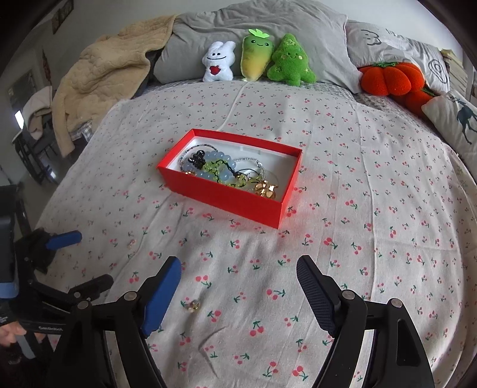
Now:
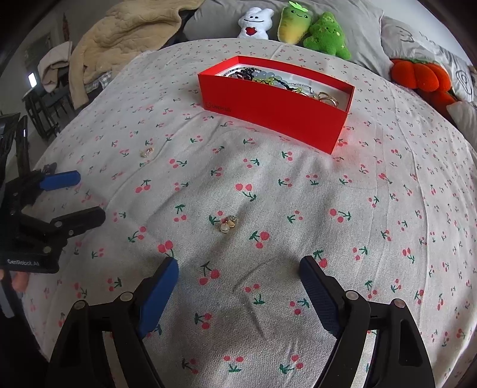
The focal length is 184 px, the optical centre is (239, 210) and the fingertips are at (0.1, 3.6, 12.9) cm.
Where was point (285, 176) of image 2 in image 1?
[233, 264]
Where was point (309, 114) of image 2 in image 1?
[250, 204]
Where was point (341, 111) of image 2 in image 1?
[277, 201]
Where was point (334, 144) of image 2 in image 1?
[278, 221]
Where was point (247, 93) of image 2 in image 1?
[198, 187]
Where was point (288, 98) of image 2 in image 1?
[231, 193]
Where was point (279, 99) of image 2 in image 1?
[224, 194]
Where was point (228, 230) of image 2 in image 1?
[194, 310]
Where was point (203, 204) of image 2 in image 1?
[176, 292]
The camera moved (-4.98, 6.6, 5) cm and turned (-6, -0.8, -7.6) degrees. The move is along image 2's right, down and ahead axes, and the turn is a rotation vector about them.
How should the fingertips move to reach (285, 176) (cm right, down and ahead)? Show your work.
Same point in image 1: (233, 264)
Lens distortion: small
Without the rotation = (233, 264) rotated by (6, 0.8, 7.6) degrees = (230, 243)
Disparity in y = 243 - 176 = 67 px
Pixels from centre = 243 - 210 = 33 px
Depth = (focal length × move down - pixels from centre × move ahead) / disparity = (184 × 6.6 - 33 × 5) / 67 = (1214.4 - 165) / 67 = 1049.4 / 67 = 15.7 cm
Right of the camera = (x - centre x) × depth / focal length = (285 - 239) × 15.7 / 184 = 3.9 cm
Down from the camera = (y - centre y) × depth / focal length = (176 - 210) × 15.7 / 184 = -2.9 cm
From the fingertips = (right, down, depth) - fingertips = (3.9, -2.9, 15.7) - (0.1, 3.6, 12.9) = (3.8, -6.5, 2.8) cm
If I closed now, would that point be between the fingertips? no
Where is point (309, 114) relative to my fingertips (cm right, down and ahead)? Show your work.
Same point in image 1: (250, 204)
Lens distortion: too large to triangulate
Depth by eye ≈ 15.0 cm
Right of the camera ≈ 6.7 cm
Down from the camera ≈ -9.2 cm
From the fingertips = (right, down, depth) - fingertips = (6.7, -9.2, 15.0) - (0.1, 3.6, 12.9) = (6.6, -12.8, 2.1) cm
If I closed now, would that point be between the fingertips? no
